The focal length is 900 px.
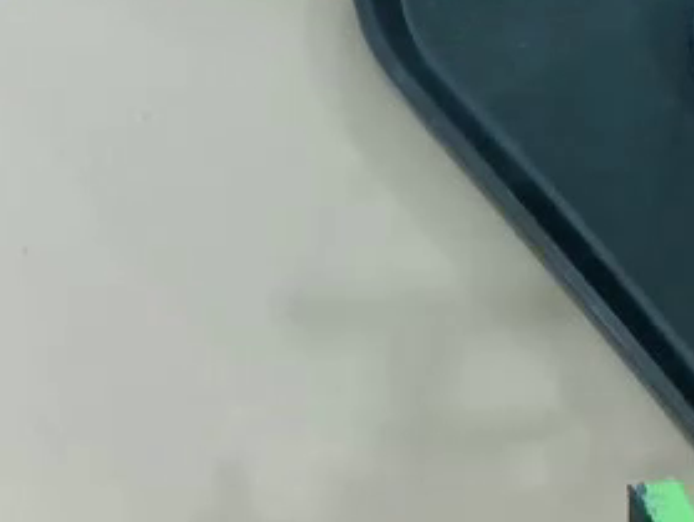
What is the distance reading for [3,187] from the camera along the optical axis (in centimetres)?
28.0

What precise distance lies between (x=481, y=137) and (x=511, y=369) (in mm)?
68

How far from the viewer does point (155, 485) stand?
0.26m

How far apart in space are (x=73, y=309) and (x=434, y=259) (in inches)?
4.42

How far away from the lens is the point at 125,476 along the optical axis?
264 millimetres

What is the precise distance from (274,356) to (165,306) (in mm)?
37

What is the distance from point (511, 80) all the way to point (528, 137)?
19 mm

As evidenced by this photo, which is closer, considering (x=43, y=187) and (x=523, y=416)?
(x=523, y=416)

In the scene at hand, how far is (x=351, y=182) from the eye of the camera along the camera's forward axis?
10.55 inches

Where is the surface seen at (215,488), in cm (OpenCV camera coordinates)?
(-3.9, 6.8, 26.1)

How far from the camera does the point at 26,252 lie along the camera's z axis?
0.28 meters

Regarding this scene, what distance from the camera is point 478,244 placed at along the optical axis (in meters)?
0.26

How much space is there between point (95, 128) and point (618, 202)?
16.4 centimetres

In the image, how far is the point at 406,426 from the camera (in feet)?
0.84

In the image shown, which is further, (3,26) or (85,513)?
(3,26)

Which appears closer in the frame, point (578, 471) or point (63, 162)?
point (578, 471)

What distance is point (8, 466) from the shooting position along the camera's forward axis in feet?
0.88

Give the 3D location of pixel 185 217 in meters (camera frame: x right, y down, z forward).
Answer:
(-0.049, -0.013, 0.272)

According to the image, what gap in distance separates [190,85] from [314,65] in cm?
4.0

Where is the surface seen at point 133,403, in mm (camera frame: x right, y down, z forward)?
(-65, 43, 267)

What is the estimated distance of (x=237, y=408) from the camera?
0.864 ft
